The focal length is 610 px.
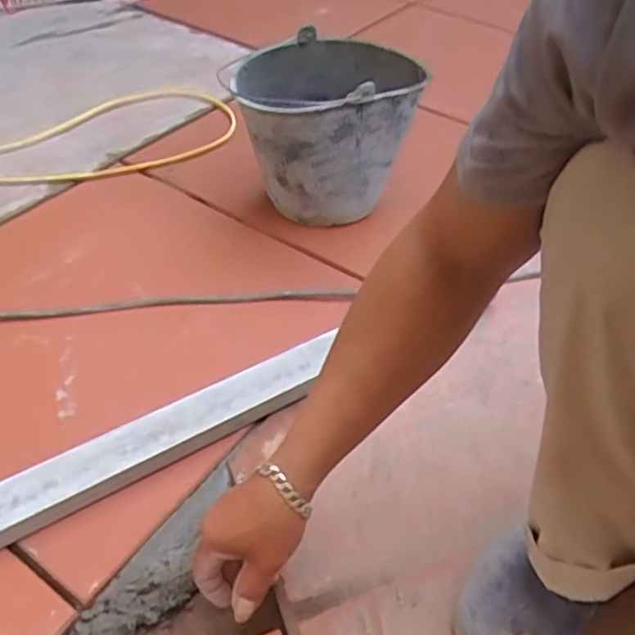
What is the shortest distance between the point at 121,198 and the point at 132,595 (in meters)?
0.64

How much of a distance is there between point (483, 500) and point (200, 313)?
410 mm

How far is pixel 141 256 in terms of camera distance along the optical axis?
3.041ft

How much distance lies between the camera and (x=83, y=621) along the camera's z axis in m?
0.52

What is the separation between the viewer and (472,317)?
1.490 feet

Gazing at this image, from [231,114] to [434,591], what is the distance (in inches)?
36.55

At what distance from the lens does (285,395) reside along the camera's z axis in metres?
0.67

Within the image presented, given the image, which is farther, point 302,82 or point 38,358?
point 302,82

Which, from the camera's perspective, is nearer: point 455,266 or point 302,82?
point 455,266

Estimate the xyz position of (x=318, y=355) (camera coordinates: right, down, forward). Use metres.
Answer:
(0.001, 0.044, 0.697)

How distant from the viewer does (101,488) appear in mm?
579

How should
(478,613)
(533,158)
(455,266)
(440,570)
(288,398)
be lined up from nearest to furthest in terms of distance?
(533,158) → (455,266) → (478,613) → (440,570) → (288,398)

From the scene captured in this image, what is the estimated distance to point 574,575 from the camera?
45.8 centimetres

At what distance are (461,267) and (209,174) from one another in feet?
2.43

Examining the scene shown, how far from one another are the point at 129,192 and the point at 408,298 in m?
0.69

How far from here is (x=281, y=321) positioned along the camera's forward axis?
824mm

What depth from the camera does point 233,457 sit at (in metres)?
0.63

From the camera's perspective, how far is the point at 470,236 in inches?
16.04

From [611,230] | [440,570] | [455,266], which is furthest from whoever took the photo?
[440,570]

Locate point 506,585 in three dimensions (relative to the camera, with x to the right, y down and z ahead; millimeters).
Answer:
(161, 228, 518)

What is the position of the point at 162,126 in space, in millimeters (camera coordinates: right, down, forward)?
(-286, -353, 1124)

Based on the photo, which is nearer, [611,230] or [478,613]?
[611,230]

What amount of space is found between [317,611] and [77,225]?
679mm
